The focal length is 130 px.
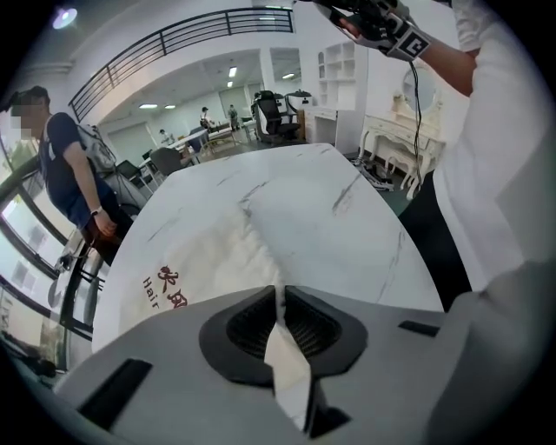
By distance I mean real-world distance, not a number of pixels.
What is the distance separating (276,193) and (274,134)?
240.7 centimetres

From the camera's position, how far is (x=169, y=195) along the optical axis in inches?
13.90

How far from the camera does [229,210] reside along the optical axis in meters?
0.26

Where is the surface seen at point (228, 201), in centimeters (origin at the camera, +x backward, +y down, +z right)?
(-28.5, -4.6, -11.4)

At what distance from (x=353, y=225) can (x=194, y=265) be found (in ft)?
0.89

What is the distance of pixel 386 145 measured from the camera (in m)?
1.48

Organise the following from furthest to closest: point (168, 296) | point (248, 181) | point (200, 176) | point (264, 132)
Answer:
point (264, 132)
point (200, 176)
point (248, 181)
point (168, 296)

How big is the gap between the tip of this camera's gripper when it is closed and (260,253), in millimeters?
88

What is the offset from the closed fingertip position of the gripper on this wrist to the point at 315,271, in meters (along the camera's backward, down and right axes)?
(-0.056, 0.013, 0.041)

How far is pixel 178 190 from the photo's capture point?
0.36 meters

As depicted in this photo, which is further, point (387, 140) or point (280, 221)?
point (387, 140)

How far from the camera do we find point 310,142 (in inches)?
98.45

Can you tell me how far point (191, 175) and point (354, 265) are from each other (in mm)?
555

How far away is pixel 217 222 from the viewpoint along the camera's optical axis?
0.802 ft

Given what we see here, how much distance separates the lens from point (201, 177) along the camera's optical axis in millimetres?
392

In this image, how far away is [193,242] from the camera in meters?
0.21

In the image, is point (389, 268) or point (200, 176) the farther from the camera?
point (200, 176)

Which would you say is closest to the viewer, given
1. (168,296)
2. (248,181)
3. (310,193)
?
(168,296)

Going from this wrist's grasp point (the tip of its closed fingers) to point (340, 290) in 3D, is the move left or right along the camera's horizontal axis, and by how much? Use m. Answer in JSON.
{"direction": "right", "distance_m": 0.068}

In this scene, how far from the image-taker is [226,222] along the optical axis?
0.796 ft

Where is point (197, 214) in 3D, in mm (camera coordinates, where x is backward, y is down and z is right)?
(-271, -17, -185)

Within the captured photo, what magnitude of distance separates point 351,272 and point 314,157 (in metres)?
0.35

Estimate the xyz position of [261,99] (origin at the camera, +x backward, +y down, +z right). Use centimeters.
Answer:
(-194.9, -231.8, -32.7)

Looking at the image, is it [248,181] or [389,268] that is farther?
[248,181]

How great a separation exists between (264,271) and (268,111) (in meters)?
2.87

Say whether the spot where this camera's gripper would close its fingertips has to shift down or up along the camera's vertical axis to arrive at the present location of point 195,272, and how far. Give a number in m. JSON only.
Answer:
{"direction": "down", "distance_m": 0.024}

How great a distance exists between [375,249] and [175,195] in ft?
1.69
